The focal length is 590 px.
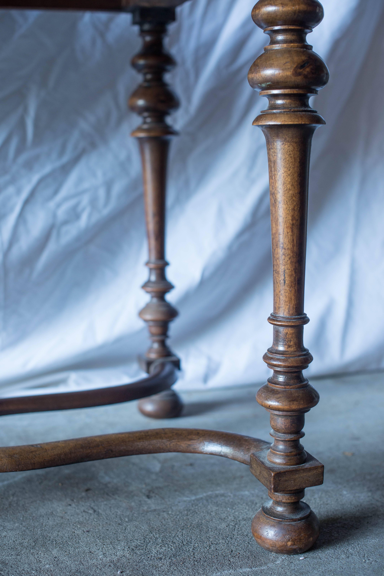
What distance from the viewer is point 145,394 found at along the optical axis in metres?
0.90

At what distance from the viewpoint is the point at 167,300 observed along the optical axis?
1.37m

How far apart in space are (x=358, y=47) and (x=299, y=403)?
1.00m

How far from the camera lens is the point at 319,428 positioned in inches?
40.4

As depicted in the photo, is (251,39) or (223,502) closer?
(223,502)

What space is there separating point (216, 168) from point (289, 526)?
920 millimetres

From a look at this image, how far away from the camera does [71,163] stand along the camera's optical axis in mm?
1340

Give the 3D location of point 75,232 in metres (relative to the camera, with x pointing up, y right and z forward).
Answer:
(0.13, -0.27, 1.35)

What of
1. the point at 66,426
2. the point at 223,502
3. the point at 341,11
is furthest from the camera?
the point at 341,11

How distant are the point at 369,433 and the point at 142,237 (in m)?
0.69

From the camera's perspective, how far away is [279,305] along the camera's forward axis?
634 millimetres

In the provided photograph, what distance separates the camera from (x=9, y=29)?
4.13 ft

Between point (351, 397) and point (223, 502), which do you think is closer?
point (223, 502)

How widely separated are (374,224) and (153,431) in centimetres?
89

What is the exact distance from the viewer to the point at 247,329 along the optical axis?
4.70ft

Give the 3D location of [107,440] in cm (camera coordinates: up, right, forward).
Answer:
(-19, -10, 73)

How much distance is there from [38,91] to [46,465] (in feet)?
2.93

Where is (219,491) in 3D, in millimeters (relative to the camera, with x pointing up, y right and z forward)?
(-273, 37, 793)

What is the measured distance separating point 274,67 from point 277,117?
5 cm

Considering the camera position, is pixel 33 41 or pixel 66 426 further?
pixel 33 41

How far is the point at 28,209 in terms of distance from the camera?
4.33ft

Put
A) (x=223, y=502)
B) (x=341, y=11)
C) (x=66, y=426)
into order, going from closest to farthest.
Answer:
(x=223, y=502) < (x=66, y=426) < (x=341, y=11)

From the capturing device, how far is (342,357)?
4.57 feet
